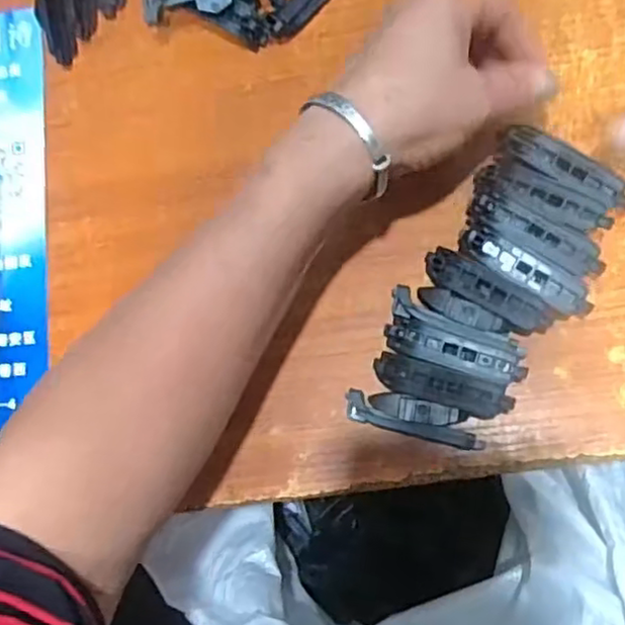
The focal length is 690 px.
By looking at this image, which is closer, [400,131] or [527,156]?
[400,131]

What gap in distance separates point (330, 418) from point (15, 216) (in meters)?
0.23

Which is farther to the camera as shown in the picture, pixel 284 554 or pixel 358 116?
pixel 284 554

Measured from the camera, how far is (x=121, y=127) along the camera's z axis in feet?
1.42

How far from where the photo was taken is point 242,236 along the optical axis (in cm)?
28.8

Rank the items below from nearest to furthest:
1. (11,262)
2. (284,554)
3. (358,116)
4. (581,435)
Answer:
(358,116) → (581,435) → (11,262) → (284,554)

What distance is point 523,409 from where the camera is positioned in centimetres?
35.4

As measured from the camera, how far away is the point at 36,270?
0.43 m

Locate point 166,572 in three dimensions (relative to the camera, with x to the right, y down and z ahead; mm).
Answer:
(-95, 172, 439)

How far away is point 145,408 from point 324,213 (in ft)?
0.36

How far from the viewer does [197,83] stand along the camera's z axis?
43.1cm

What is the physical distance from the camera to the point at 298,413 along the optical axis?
14.88 inches

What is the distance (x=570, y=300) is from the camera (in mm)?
347

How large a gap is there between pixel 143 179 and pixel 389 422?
0.20 metres

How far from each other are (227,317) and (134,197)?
0.552 ft

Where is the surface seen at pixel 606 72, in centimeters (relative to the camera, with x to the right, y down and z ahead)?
(16.4, -13.0, 38.8)

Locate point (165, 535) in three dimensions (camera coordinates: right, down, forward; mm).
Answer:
(-99, 154, 460)

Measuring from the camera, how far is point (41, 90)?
457 mm

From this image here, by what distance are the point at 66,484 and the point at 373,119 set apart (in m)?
0.19

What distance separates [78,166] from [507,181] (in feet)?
0.82

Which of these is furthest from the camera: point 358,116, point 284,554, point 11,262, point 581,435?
point 284,554

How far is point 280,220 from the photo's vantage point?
11.48 inches

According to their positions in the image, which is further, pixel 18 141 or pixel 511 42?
pixel 18 141
